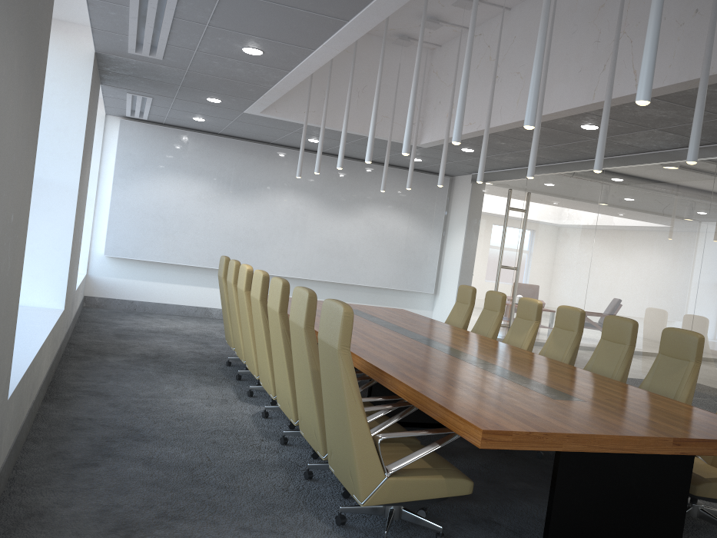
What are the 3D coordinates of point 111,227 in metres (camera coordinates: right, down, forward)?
(-4.44, -0.74, 12.27)

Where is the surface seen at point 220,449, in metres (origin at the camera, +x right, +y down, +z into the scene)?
(-1.09, 1.44, 5.40)

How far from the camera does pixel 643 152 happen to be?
9.12m

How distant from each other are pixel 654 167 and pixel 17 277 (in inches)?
312

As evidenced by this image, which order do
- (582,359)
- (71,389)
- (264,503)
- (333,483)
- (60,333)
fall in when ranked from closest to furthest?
(264,503)
(333,483)
(71,389)
(60,333)
(582,359)

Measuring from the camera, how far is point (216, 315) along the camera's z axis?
1319 centimetres

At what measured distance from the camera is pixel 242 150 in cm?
1293

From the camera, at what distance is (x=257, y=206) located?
13101mm

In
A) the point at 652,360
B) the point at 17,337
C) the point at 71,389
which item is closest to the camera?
the point at 17,337

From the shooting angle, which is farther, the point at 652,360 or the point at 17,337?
the point at 652,360

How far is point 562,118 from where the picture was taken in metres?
7.79

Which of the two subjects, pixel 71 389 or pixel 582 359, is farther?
pixel 582 359

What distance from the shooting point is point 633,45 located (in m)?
6.40

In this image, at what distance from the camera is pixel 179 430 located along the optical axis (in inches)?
227

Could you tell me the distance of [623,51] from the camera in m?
6.53

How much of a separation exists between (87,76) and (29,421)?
161 inches

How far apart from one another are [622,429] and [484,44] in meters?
6.58

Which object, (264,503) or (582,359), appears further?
(582,359)

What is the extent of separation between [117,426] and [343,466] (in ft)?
8.02

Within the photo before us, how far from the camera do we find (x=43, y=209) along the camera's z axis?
7.53 meters

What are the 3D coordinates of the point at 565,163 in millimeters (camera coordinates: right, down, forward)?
(3266, -1669, 10767)

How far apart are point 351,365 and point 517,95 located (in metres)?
5.45

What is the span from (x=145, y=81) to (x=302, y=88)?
7.69 feet
